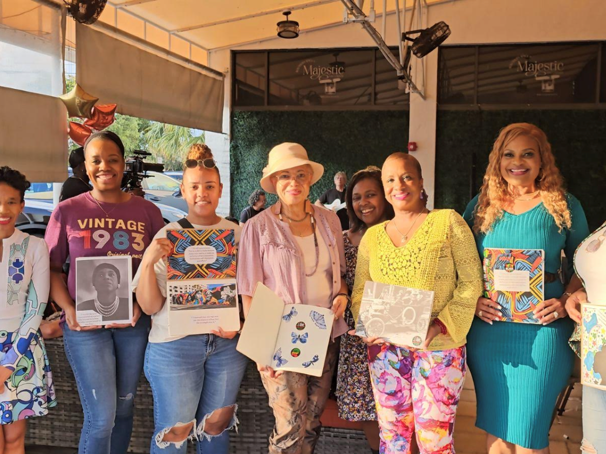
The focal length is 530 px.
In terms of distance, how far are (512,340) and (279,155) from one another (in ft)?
4.10

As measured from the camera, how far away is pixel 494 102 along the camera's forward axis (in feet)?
29.1

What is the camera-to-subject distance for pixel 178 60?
8.19 meters

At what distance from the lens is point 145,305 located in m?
2.26

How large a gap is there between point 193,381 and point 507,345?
132cm

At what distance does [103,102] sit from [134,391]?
471cm

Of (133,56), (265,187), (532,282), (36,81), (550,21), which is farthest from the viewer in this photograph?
(550,21)

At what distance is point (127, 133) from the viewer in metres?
13.3

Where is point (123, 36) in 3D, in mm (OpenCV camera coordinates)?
(-2229, -2378, 6739)

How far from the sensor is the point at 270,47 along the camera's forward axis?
9684 millimetres

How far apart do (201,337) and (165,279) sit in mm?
291

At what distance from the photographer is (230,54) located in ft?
32.1

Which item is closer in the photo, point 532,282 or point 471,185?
point 532,282

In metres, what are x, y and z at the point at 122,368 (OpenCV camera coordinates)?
(-0.82, 0.65, 2.47)

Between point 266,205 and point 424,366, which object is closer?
point 424,366

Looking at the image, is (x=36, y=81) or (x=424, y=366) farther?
(x=36, y=81)

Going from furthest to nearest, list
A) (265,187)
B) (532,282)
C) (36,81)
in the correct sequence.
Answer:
(36,81)
(265,187)
(532,282)

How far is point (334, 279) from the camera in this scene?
2.30 m

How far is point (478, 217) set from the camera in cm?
224

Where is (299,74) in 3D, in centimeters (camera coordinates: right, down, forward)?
(-6, -279, 966)

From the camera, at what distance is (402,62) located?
18.5 ft

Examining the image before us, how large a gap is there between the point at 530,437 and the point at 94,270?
1.95m

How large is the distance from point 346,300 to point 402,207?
48cm
